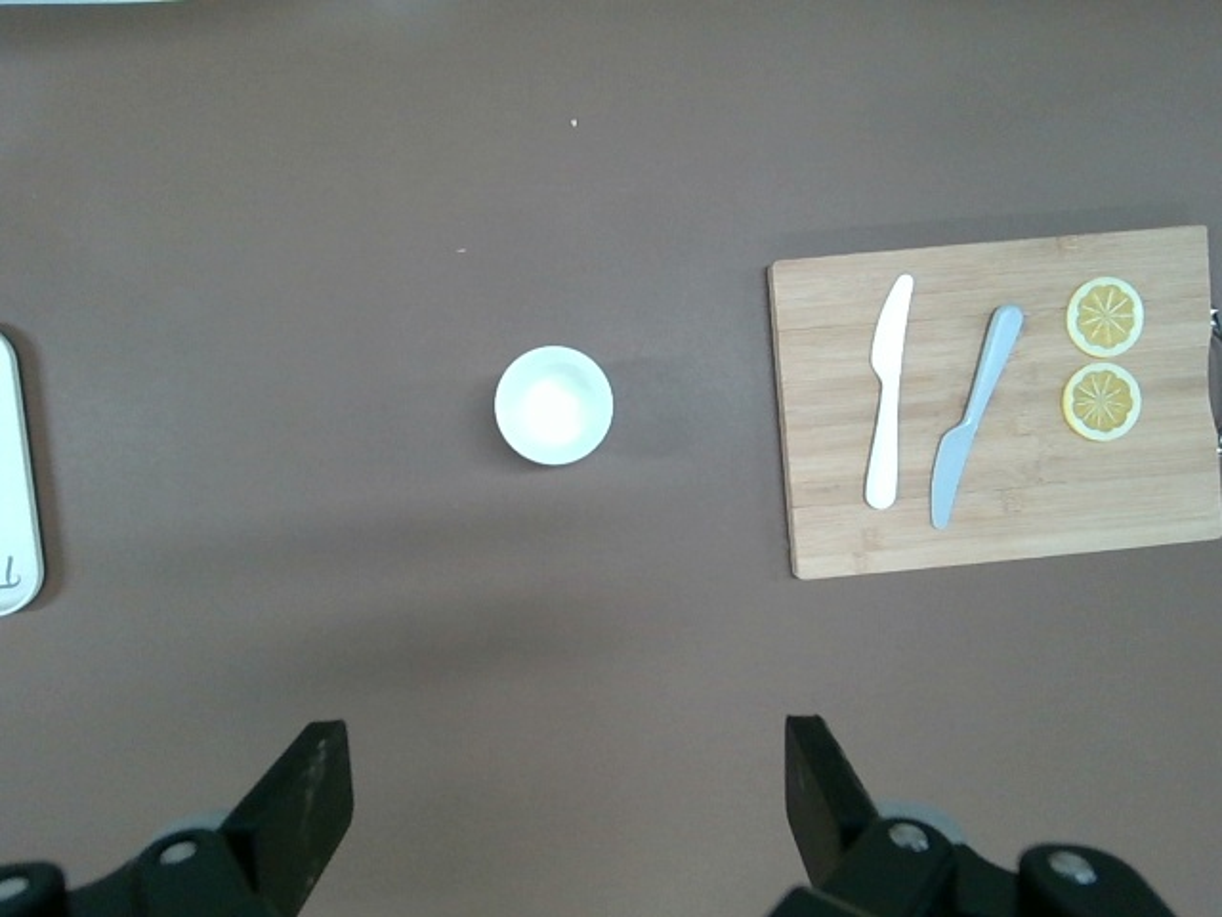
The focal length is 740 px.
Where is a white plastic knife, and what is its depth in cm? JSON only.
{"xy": [892, 319], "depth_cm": 54.1}
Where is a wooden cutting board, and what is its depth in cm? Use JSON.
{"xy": [1045, 491], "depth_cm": 55.1}
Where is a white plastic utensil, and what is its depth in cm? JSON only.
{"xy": [20, 511], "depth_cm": 55.4}
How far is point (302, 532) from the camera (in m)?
0.559
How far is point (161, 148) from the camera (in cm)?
54.7
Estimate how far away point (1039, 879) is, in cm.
9.3
